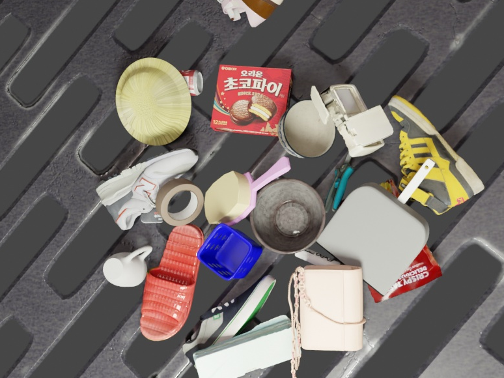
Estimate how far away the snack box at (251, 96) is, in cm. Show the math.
Edge pixels: (214, 95), (288, 103)
Real span parallel to the image plane ~ 15.3 cm
Apparent span = sqrt((288 - 214)**2 + (103 - 95)**2) = 74 px
Focal length ~ 600 px
Distance from the camera = focal length * real span / apparent span = 600 * 15.3 / 74 = 124.1 cm
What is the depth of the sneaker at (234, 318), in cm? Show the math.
Edge pixels: (182, 348), (274, 286)
Real span parallel to the image plane ~ 21.7 cm
Apparent span = sqrt((274 - 182)**2 + (348 - 286)**2) = 111 px
Distance from the camera = focal length * real span / apparent span = 600 * 21.7 / 111 = 117.3 cm
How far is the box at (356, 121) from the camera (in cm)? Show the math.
Edge pixels: (312, 86), (365, 155)
Real span parallel to the image plane ~ 16.3 cm
Apparent span = sqrt((365 - 312)**2 + (155 - 86)**2) = 87 px
Distance from the camera = focal length * real span / apparent span = 600 * 16.3 / 87 = 112.4 cm
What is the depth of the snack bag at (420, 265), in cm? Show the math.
Edge pixels: (390, 178), (390, 299)
Real span parallel to the image plane ~ 22.7 cm
Apparent span = 299 - 178 = 121 px
Distance from the camera = focal length * real span / apparent span = 600 * 22.7 / 121 = 112.6 cm
